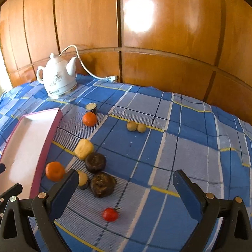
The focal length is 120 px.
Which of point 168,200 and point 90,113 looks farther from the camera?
point 90,113

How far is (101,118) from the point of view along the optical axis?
13.58 inches

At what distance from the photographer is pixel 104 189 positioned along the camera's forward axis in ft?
0.585

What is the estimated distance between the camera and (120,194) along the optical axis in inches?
7.59

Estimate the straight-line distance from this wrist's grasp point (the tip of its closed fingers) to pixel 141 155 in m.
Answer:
0.136

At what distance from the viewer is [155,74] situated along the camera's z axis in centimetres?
45.1

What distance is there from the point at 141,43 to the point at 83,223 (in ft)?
1.838

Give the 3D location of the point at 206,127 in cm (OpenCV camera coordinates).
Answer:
(25.2, 0.1, 31.5)

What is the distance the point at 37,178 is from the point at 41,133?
6.17 inches

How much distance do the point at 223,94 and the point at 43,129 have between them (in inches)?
26.96

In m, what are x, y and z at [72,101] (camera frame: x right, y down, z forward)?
(-0.197, -0.092, 0.406)

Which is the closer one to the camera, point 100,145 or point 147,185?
point 147,185

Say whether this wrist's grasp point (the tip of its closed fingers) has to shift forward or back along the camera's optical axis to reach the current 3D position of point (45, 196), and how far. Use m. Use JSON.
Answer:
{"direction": "back", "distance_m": 0.069}

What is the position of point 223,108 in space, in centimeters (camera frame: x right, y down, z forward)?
(43.8, -9.1, 39.9)

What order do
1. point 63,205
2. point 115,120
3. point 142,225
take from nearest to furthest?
1. point 63,205
2. point 142,225
3. point 115,120

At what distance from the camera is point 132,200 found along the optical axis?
18.4 centimetres

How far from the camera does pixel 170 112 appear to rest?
361mm

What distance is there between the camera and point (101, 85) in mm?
495

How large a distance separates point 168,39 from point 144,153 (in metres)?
0.403

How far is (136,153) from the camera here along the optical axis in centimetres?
26.2

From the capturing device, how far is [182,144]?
0.900ft

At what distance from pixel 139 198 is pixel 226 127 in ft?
1.276

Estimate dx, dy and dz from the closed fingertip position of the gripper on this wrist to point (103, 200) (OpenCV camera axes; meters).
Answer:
(-0.042, 0.088, 0.056)

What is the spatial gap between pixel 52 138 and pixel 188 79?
51.4cm

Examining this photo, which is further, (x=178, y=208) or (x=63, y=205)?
(x=178, y=208)

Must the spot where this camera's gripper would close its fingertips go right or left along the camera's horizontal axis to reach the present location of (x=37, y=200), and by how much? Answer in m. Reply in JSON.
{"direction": "left", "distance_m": 0.060}

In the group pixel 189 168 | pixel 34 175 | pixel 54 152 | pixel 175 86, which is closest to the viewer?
pixel 34 175
